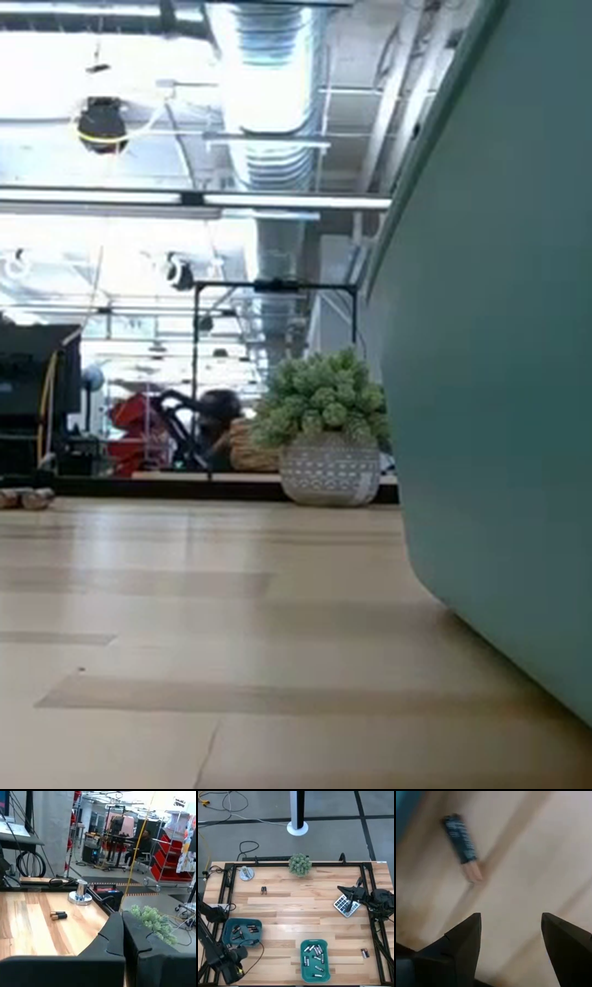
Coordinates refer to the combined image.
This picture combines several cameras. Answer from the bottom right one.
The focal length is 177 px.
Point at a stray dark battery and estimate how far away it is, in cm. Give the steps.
Pixel: (461, 842)
Edges: (449, 815), (478, 881)
Size in the image = √((478 − 449)² + (881 − 815)²) = 72 px
Real size ≈ 5.5 cm
Distance = focal length × real size ÷ size in the image = 177 × 5.5 ÷ 72 = 13.5 cm
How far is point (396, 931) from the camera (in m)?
0.171
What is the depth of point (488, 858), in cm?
14.2
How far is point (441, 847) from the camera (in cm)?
13.9
